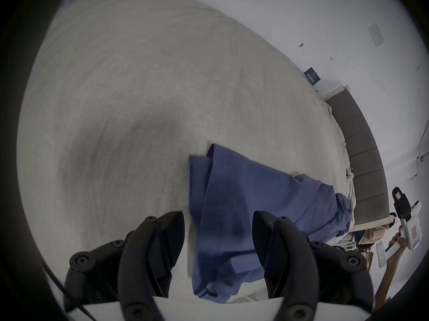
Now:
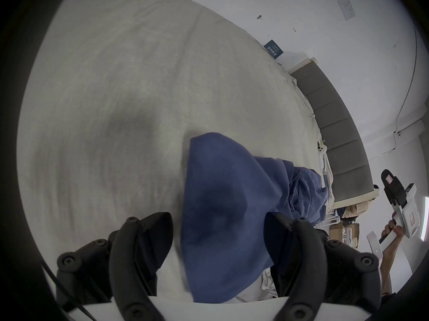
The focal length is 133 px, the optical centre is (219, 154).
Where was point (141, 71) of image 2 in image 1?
[263, 123]
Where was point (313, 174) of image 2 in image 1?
[343, 198]
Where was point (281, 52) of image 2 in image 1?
[318, 79]
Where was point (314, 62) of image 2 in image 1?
[347, 90]
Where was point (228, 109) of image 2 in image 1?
[300, 151]
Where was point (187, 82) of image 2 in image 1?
[283, 132]
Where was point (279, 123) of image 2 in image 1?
[322, 156]
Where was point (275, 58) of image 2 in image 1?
[313, 84]
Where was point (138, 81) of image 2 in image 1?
[264, 131]
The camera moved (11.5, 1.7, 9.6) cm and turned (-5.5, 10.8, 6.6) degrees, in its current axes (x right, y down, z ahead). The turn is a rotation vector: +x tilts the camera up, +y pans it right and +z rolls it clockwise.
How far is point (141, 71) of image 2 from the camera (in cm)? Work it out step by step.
Same point in image 1: (263, 123)
Lens distortion: too large to triangulate
Estimated depth ≈ 11.7 cm
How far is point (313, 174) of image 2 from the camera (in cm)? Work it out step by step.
Same point in image 1: (343, 198)
Lens distortion: too large to triangulate
Estimated depth ≈ 28.1 cm
